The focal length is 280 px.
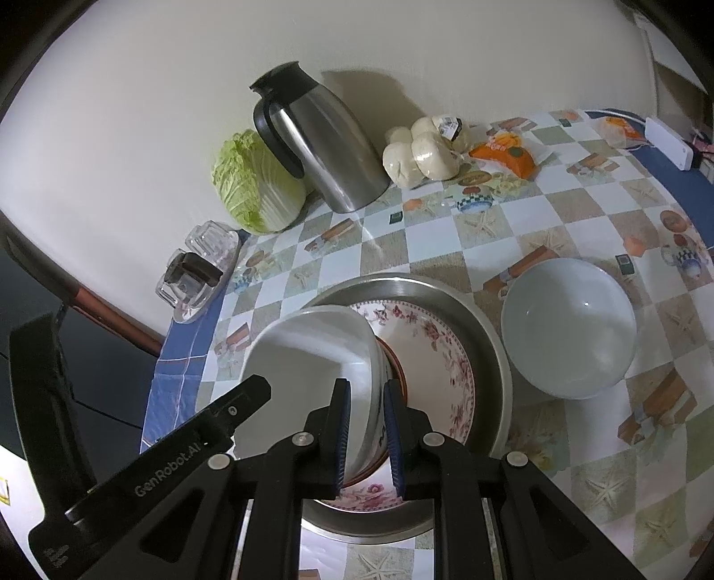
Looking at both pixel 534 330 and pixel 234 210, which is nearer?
pixel 534 330

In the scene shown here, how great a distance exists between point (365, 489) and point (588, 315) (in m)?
0.24

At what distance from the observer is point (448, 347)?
0.20m

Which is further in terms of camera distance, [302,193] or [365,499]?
[302,193]

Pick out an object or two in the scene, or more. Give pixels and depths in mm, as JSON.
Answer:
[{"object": "tabletop", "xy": [446, 236], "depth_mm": 314}, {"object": "floral plate", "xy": [441, 357], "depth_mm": 213}, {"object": "white bowl", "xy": [312, 357], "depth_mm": 186}, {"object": "metal basin", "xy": [491, 352], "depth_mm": 179}]

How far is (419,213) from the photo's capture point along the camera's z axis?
13.95 inches

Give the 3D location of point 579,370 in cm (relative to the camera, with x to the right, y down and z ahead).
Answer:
(18.6, 4.7, 17.6)

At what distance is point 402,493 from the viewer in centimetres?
6.5

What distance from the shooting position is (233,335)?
0.43 meters

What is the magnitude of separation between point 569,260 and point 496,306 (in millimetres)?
89

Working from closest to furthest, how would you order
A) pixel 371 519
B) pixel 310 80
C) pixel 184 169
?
1. pixel 371 519
2. pixel 310 80
3. pixel 184 169

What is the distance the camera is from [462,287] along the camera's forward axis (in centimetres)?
27.3

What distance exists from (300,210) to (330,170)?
5.43 inches

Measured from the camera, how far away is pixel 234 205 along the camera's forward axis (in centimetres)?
42.4

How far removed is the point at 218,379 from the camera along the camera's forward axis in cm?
39.4

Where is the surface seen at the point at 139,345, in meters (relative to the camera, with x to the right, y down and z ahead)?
(-1.288, 0.180, 1.202)

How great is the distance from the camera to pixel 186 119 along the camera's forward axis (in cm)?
37.7

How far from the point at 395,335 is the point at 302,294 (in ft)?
0.62
